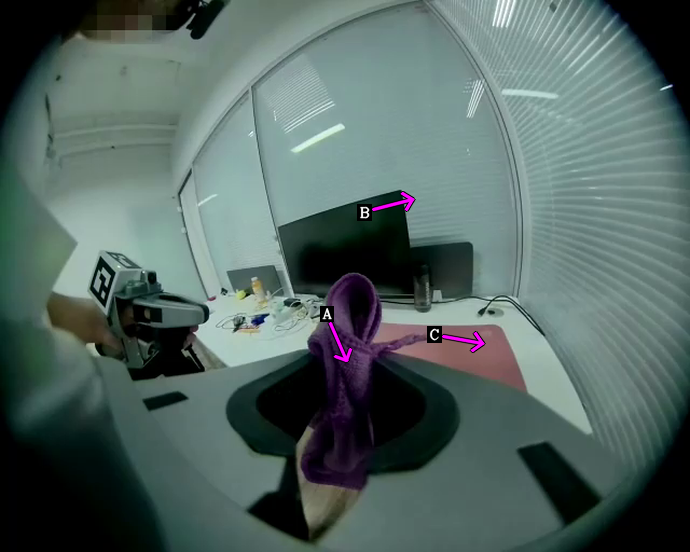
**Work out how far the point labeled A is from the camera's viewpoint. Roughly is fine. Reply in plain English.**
It's 3 in away.

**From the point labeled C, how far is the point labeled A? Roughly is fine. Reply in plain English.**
Somewhere around 21 in.

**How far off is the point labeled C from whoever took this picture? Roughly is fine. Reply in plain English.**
15 in or so.

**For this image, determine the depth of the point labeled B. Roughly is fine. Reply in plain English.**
Somewhere near 25 in.

